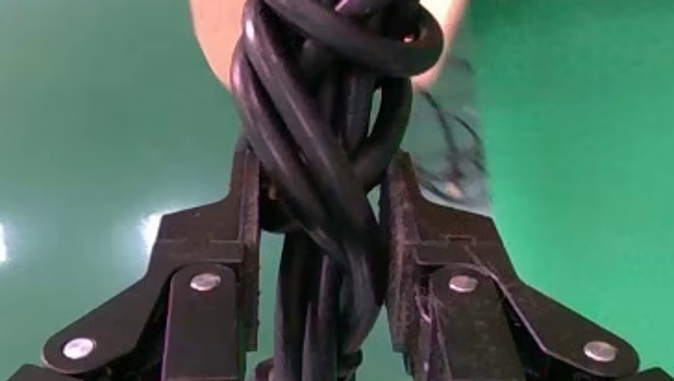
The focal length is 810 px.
Given the spot at (367,298) and the spot at (443,282), return the one closer to the camera.
the spot at (443,282)
i need the depth for the spot at (119,200)
No need to be exact.
24 inches
Could you estimate how far the spot at (650,289) is from the camera? No need to be exact.
16 inches
So how far away from us is the spot at (39,148) in this picture? No need to be exact.
25 inches
Where along the depth axis is the spot at (308,128), counting from the camera? No need to be exact.
6 inches
How far off is the spot at (337,331) from whoever took this picture? No need to be exact.
6 inches
